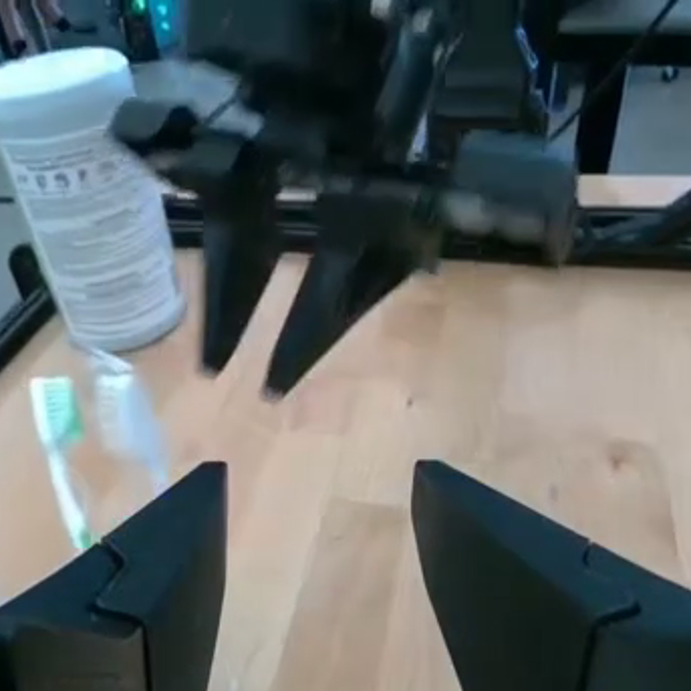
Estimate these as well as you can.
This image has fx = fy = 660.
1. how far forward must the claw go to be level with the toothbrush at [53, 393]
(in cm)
Approximately 14.9 centimetres
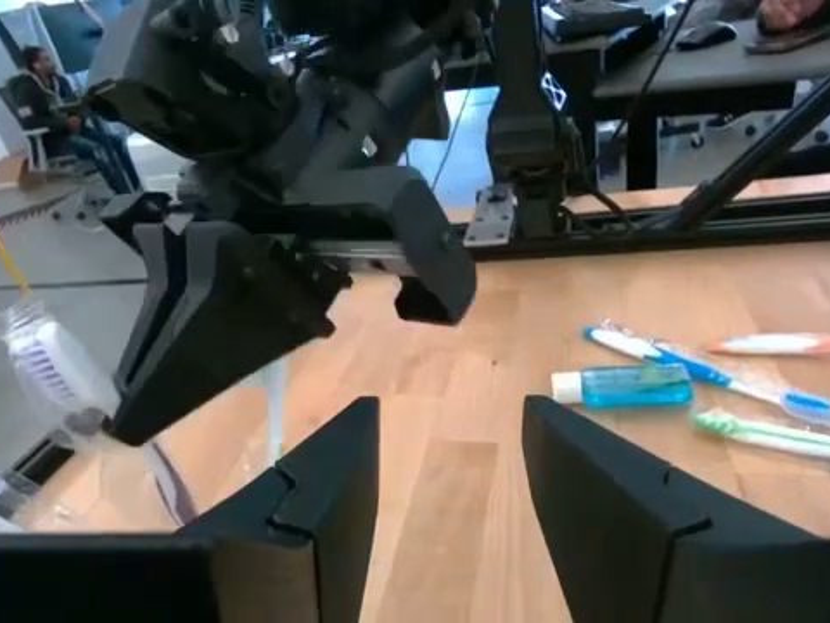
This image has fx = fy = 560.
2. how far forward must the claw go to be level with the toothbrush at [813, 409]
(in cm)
Approximately 20.6 centimetres
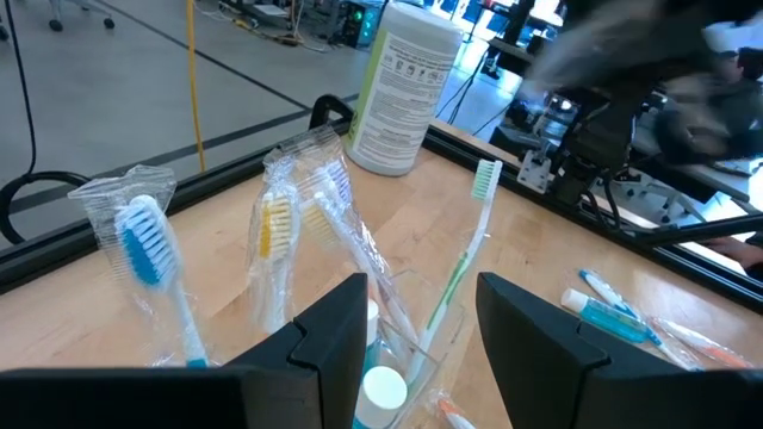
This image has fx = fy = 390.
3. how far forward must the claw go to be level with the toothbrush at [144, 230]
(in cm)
Approximately 1.8 centimetres
